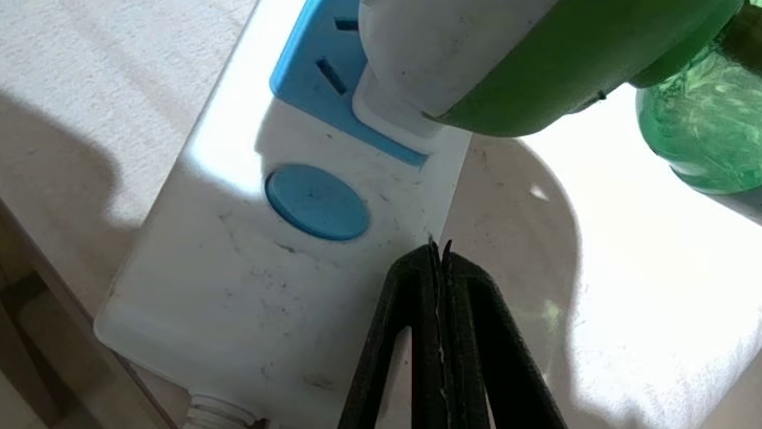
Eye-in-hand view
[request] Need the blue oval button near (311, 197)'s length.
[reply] roughly 0.021 m
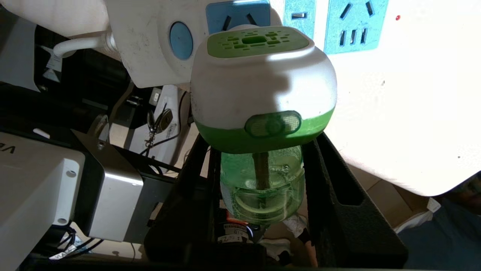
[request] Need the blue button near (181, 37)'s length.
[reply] roughly 0.024 m
